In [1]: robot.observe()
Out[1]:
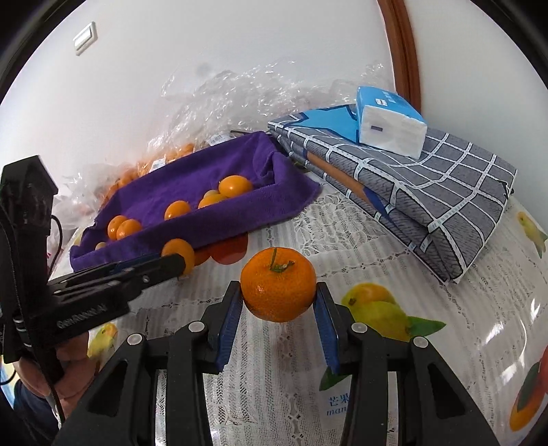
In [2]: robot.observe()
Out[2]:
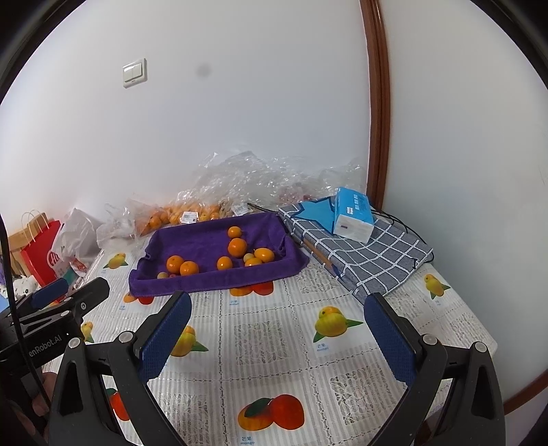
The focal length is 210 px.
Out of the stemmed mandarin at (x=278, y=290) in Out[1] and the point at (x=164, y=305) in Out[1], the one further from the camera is the point at (x=164, y=305) in Out[1].
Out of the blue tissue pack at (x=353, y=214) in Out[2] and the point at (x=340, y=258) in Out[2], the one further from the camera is the blue tissue pack at (x=353, y=214) in Out[2].
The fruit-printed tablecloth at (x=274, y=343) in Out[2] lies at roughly 11.3 inches from the camera.
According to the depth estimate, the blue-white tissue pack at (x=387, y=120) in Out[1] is 8.0 inches from the camera.
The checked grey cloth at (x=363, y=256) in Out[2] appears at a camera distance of 16.5 inches.
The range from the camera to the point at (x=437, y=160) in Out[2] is 17.2 inches.
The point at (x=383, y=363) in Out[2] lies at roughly 9.2 inches from the camera.
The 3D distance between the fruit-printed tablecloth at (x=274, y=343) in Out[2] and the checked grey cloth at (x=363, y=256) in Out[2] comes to 10.1 inches.
